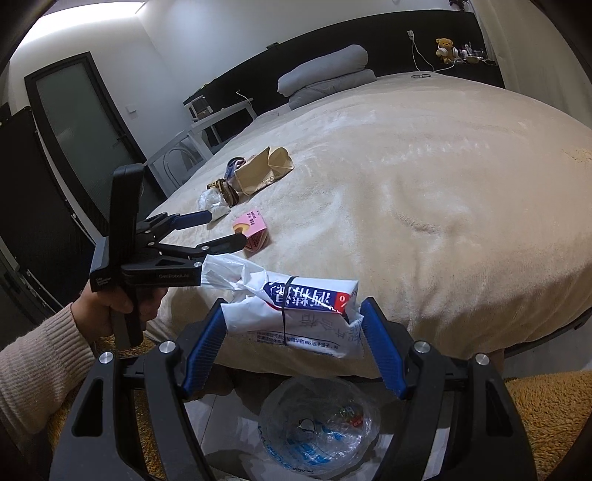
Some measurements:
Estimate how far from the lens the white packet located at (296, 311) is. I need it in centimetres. ~9.7 centimetres
